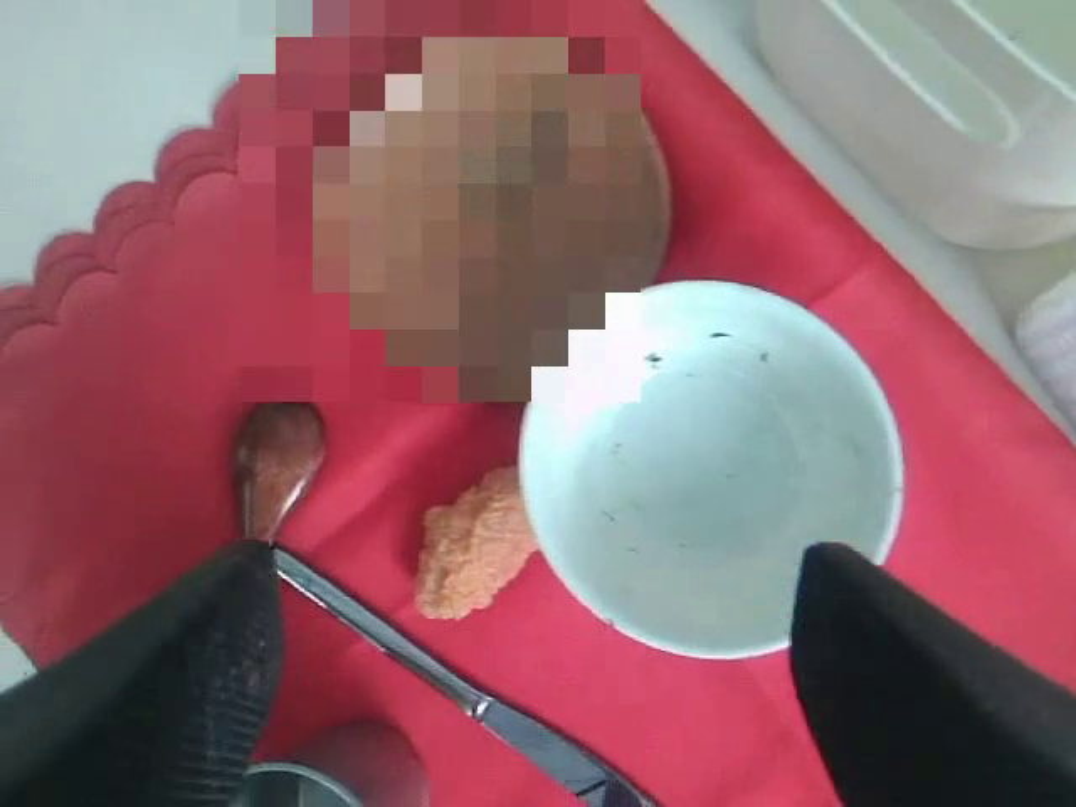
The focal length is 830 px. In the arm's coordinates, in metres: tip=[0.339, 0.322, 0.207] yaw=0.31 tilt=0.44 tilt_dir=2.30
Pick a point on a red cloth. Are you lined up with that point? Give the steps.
Red cloth: at (121, 399)
Spot straight below the gripper: (629, 480)
Offset right in the picture ≈ -0.229 m
Offset up in the picture ≈ 0.029 m
Picture right, in the arm's axes = (cos(yaw), sin(yaw)) = (cos(0.31), sin(0.31)) = (0.952, 0.305)
Picture up, in the arm's axes = (-sin(yaw), cos(yaw)) = (-0.305, 0.952)
Move = offset right · picture right + offset up · picture up = -0.229 · (0.952, 0.305) + 0.029 · (-0.305, 0.952) = (-0.227, -0.042) m
New position = tip + move = (0.339, 0.322) + (-0.227, -0.042) = (0.112, 0.280) m
Distance to move = √((-0.227)² + (-0.042)²) = 0.231 m
Lined up (within 0.02 m)? 0.231 ≥ 0.02, so no
